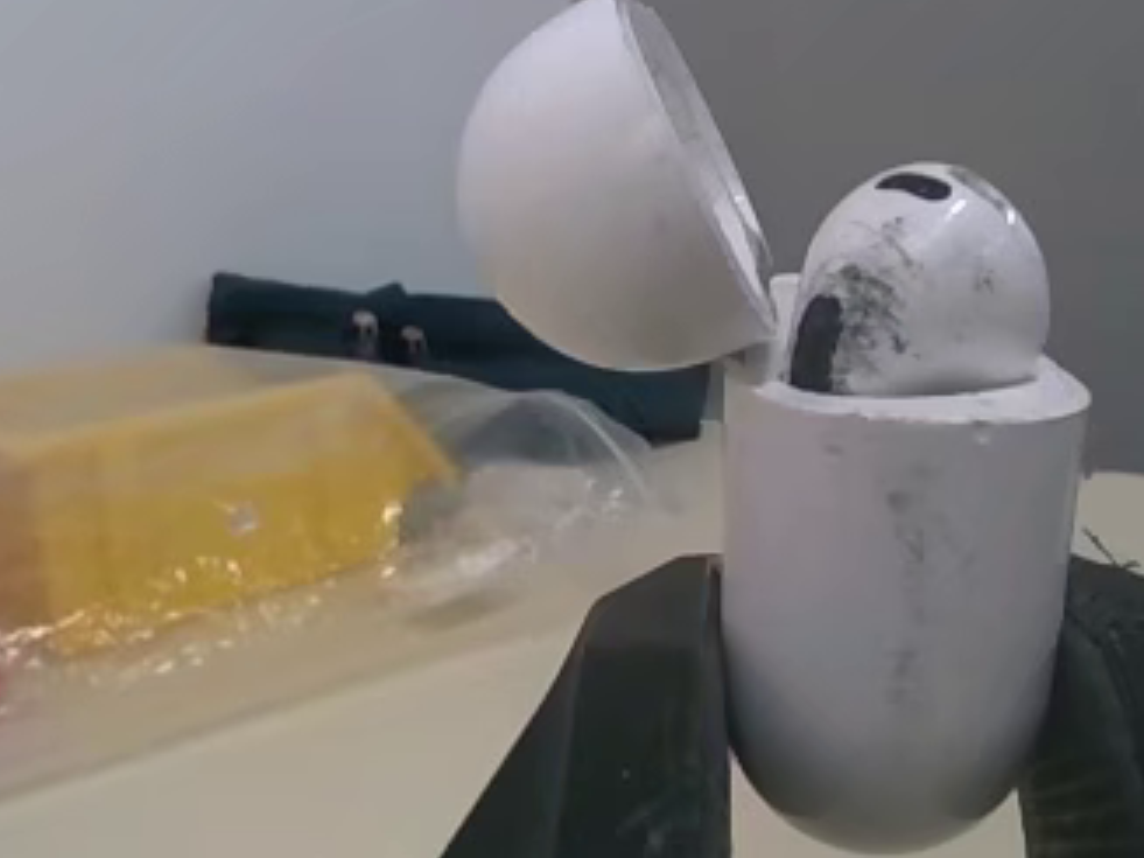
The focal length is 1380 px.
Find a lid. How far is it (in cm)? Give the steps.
Position in the image: (610, 225)
Opposite edges: (523, 45), (681, 361)
Apparent size = sqrt((681 - 523)^2 + (361 - 45)^2) = 353 px
True size ≈ 2.0 cm
Distance = focal length * true size / apparent size = 1380 * 2.0 / 353 = 7.8 cm
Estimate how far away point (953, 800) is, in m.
0.08
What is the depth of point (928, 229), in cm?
7.8
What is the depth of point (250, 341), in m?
0.68
